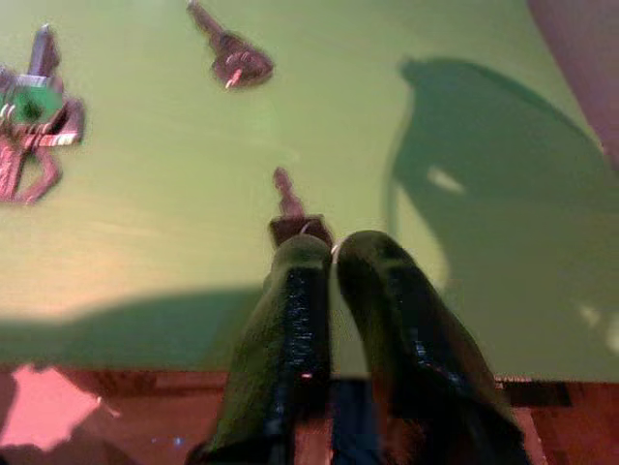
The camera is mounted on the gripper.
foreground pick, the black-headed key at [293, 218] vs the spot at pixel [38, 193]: spot at pixel [38, 193]
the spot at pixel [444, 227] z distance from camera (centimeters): 17.5
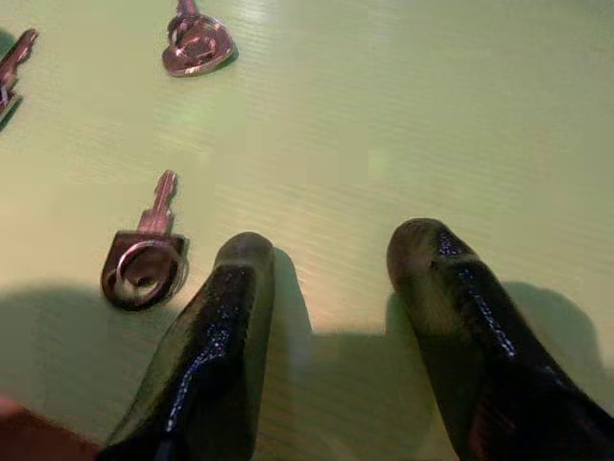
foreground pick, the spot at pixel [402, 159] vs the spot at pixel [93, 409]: spot at pixel [93, 409]
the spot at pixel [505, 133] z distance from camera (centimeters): 12.9
